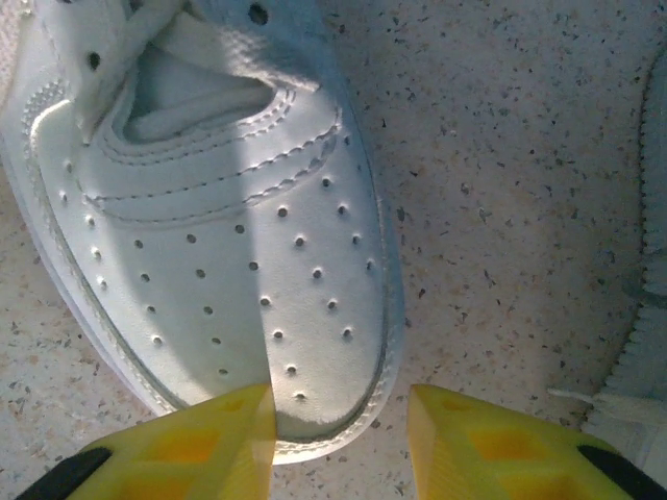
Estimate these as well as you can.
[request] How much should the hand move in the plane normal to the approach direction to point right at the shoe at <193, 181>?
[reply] Left by 29 mm, then up by 50 mm
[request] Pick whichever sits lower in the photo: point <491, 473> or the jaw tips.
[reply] Point <491, 473>
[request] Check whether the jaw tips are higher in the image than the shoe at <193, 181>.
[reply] No
